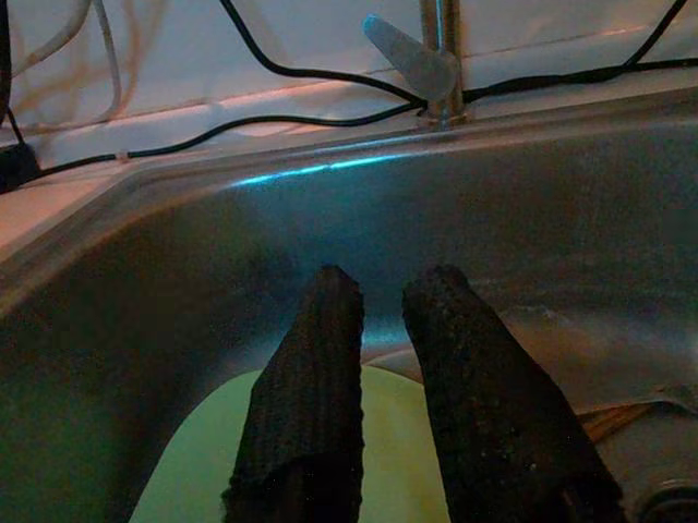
(1) What depth would a depth sensor at the camera report for the faucet located at (x=436, y=56)? Roughly is fine.
Solution: Around 278 mm.
(2) Camera-wise, the surface at (x=438, y=336) or the surface at (x=171, y=161), which is closer?
Solution: The surface at (x=438, y=336).
(3) What depth would a depth sensor at the camera report for the surface at (x=216, y=170)? Roughly is fine.
Solution: Around 335 mm.
(4) Estimate the distance between the camera and the surface at (x=65, y=417). Roughly is fine.
Solution: Around 231 mm.
(5) Could you check which is nearer to the camera, the surface at (x=520, y=244) or the surface at (x=142, y=76)?
Solution: The surface at (x=520, y=244).
(6) From this vantage point, how far off is the surface at (x=24, y=149)? Roughly is fine.
Solution: Around 413 mm.
